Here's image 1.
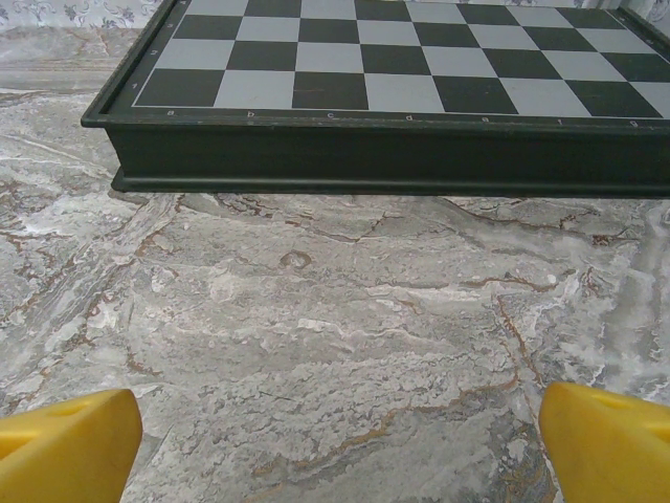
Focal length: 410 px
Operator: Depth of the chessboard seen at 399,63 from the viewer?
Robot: 24.7 centimetres
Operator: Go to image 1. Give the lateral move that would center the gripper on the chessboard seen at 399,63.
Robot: Right: 3.8 centimetres
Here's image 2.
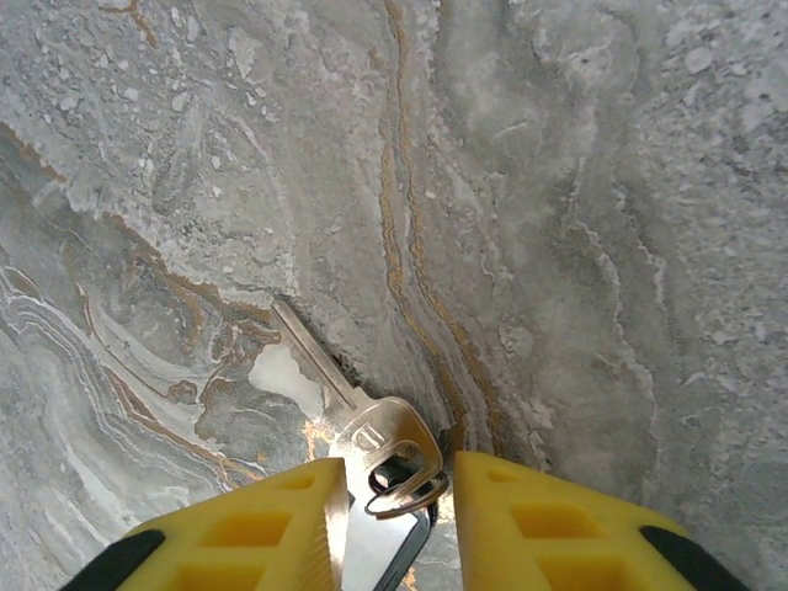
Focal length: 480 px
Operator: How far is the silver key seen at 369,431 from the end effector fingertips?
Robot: 1.7 centimetres
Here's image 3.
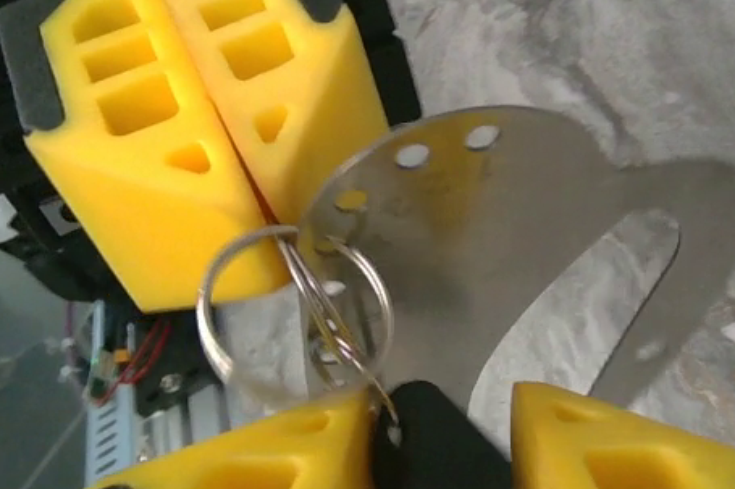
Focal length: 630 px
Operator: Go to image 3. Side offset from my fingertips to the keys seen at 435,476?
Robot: Left: 0.1 centimetres
